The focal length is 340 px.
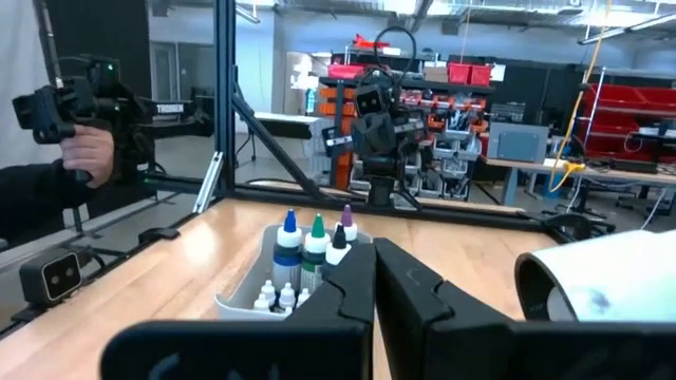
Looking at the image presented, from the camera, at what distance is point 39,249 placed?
2.015 m

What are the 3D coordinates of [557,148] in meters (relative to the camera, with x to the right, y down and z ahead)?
(1.575, -0.317, 2.467)

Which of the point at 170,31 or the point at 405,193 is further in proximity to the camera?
the point at 170,31

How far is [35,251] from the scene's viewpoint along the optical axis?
6.524 feet

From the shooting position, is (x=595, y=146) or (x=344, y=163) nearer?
(x=344, y=163)

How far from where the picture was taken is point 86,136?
1.483 feet

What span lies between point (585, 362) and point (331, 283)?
0.046 meters

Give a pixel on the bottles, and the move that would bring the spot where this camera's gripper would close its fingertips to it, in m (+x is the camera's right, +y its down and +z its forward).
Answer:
(287,254), offset (-0.070, 0.053, 0.282)

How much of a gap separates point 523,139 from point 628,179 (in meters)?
0.695

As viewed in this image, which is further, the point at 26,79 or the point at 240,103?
the point at 26,79

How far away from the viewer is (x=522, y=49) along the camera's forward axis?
14.895 feet

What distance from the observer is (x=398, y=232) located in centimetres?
67.1

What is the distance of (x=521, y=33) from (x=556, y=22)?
407 mm

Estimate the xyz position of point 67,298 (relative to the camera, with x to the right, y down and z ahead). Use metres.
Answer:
(-0.316, 0.123, 0.393)

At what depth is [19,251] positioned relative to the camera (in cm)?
197.4

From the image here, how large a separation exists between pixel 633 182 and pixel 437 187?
120.1cm

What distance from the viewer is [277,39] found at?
15.862 ft

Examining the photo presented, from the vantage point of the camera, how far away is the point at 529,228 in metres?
0.736
